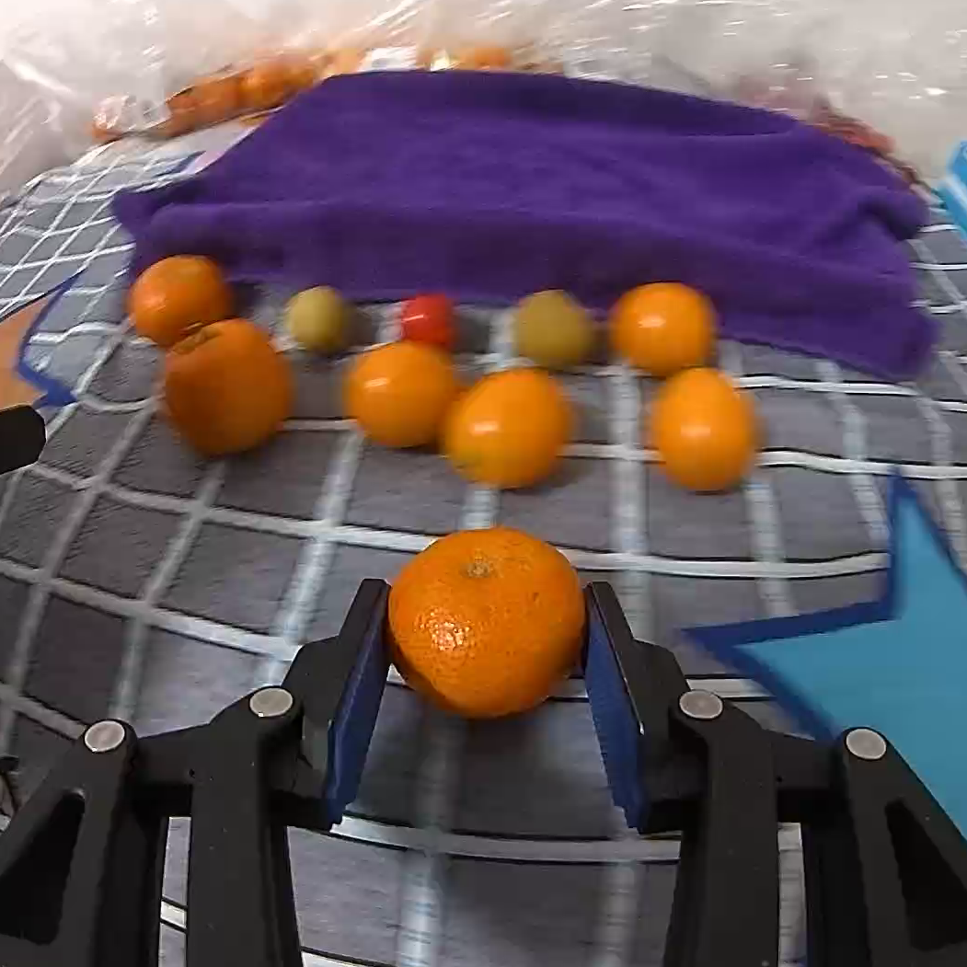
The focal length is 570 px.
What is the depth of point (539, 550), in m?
0.11
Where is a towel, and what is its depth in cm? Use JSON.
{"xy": [610, 189], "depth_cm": 26.9}
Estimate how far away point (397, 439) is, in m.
0.16
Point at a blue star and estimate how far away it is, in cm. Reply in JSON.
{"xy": [906, 680], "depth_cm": 11.6}
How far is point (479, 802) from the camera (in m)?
0.11
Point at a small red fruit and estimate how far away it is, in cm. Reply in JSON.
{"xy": [426, 315], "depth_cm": 18.6}
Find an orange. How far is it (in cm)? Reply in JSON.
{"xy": [487, 614], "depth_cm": 9.8}
